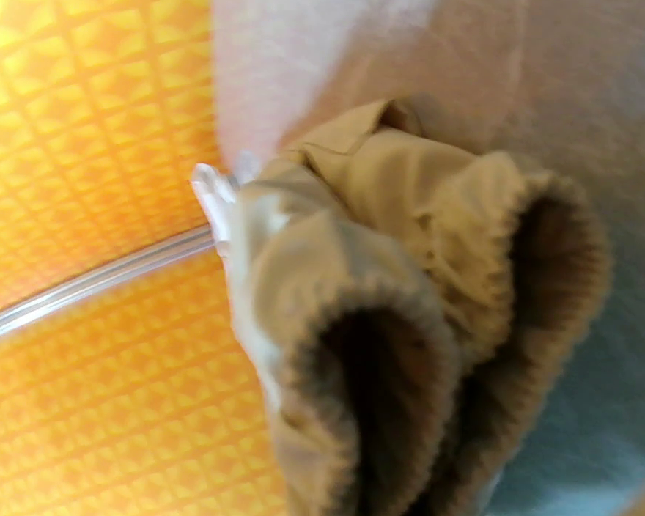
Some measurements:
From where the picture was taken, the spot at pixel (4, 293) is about 76.2 cm away.
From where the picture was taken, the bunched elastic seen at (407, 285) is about 5.1 cm away.
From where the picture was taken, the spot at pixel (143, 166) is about 62.9 cm away.
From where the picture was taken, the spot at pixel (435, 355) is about 5.3 cm away.
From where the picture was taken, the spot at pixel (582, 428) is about 10.2 cm away.
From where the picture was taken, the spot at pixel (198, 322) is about 88.4 cm away.
